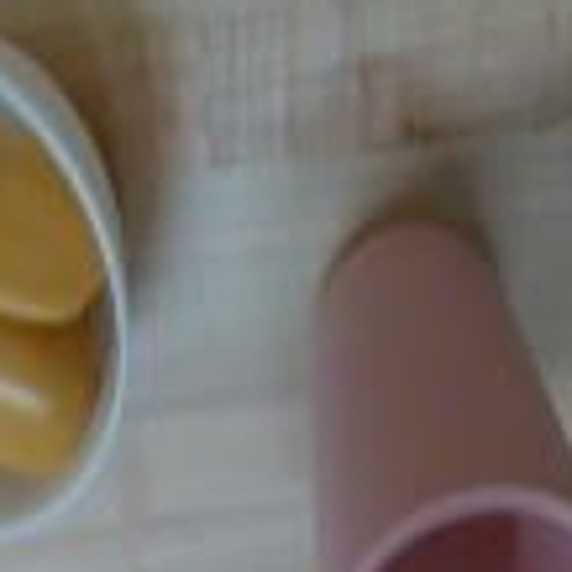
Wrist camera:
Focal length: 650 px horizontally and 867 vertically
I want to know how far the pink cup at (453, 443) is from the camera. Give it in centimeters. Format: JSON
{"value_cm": 14.4}

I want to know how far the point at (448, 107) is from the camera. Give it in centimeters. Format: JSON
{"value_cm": 20.3}

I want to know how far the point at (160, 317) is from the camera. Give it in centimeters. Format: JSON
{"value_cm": 22.7}

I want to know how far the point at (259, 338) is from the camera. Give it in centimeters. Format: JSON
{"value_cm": 23.0}

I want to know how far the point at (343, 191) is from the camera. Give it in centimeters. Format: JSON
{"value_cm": 21.2}

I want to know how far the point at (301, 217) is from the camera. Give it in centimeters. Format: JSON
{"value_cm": 21.5}

